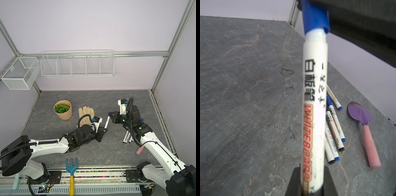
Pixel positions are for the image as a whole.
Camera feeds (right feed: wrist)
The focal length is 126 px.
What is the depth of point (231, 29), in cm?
41.2
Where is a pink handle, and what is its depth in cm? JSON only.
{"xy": [367, 136], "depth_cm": 33.4}
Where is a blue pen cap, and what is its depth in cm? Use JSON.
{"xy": [313, 14], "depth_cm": 6.1}
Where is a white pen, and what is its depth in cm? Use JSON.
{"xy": [315, 109], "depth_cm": 6.3}
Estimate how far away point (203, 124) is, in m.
0.221
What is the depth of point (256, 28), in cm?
47.7
